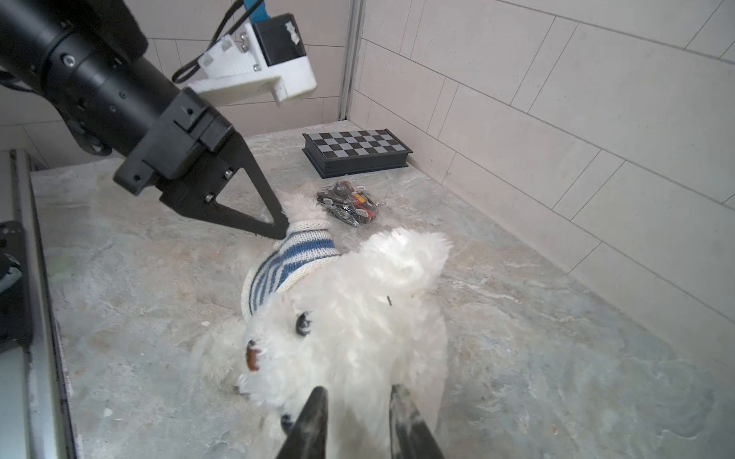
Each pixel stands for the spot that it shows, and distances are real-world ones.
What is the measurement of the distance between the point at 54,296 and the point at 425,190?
2.111ft

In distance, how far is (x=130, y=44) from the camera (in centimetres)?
15.7

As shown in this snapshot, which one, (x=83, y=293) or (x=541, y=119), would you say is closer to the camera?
(x=83, y=293)

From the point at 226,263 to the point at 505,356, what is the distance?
1.391 ft

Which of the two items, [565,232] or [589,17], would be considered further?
[565,232]

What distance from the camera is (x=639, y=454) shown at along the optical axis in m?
0.32

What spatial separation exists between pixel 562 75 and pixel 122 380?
745 millimetres

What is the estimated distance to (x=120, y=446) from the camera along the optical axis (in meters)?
0.22

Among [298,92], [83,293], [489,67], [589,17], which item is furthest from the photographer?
[489,67]

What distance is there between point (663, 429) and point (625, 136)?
15.57 inches

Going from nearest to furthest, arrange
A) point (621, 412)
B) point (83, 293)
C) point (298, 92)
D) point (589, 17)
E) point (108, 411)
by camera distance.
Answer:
point (298, 92) → point (108, 411) → point (83, 293) → point (621, 412) → point (589, 17)

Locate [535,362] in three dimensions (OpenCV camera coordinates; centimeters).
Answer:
(23.9, 17.9, 38.0)

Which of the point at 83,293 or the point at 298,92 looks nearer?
the point at 298,92

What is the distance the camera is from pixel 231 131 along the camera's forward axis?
0.565 feet

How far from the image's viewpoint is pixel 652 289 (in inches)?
18.88

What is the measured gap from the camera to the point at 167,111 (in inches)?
5.70

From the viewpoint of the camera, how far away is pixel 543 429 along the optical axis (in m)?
0.32

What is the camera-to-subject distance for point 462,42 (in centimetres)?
59.2

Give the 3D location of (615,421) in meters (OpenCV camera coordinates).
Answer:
(0.320, 0.233, 0.345)

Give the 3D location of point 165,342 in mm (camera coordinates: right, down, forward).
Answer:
(-237, 124, 290)

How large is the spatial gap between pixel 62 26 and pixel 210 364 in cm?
28.5

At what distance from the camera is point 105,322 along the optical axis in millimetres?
290

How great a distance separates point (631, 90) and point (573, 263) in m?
0.28
